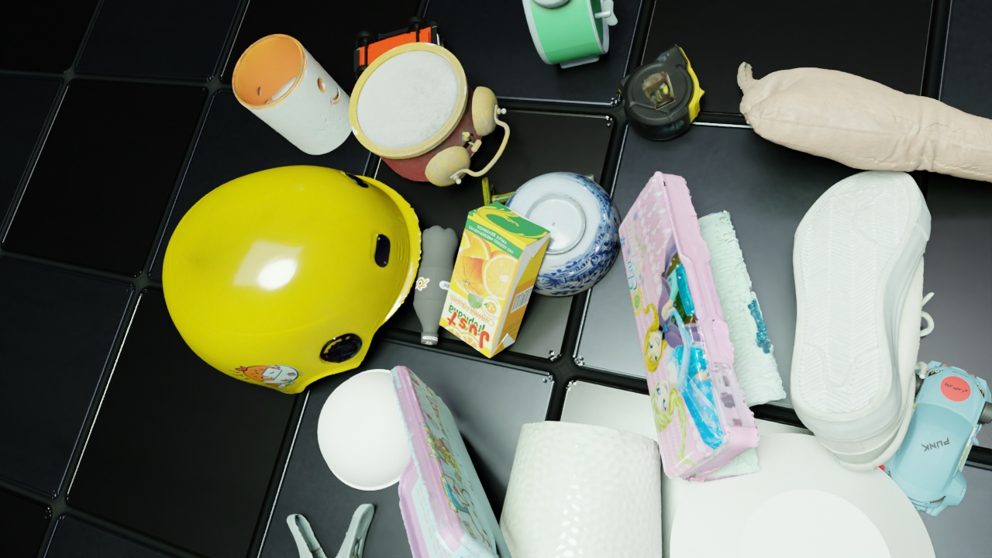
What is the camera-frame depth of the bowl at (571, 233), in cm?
61.9
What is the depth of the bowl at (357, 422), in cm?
64.1
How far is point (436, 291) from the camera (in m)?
0.64
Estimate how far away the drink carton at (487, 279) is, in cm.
60.8
